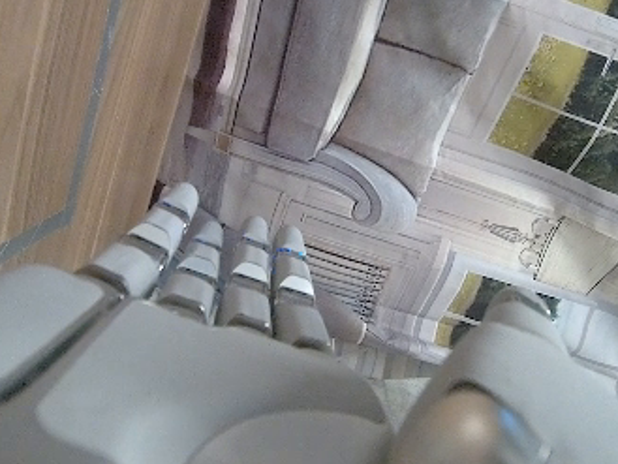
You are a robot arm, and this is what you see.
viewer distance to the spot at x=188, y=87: 650 millimetres.
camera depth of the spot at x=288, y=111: 626 millimetres.
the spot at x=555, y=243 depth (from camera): 676 millimetres.
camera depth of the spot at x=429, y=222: 664 millimetres.
